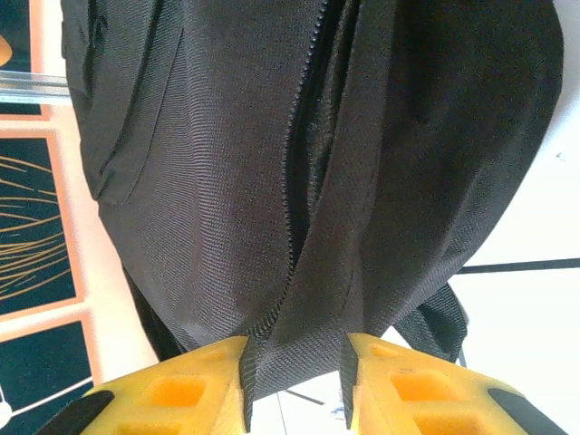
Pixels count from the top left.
> How far is the zipper @ (327, 20) laterally from where the fingertips are? Roughly is fine. Use a full sentence.
The sideways correction needed to align the end effector with the zipper @ (327, 20) is 8 mm right.
> Would you say the end effector should go up or down, in its camera view, to point directly at the zipper @ (327, 20)? Use a full sentence.
Aiming the end effector at the zipper @ (327, 20) requires, in the camera image, a move up.
> How much reach is still needed along the approach axis to get level with the zipper @ (327, 20)? Roughly is fine. Use a full sentence.
Moving straight along its axis, the tool tip reaches the level of the zipper @ (327, 20) after 41 mm.
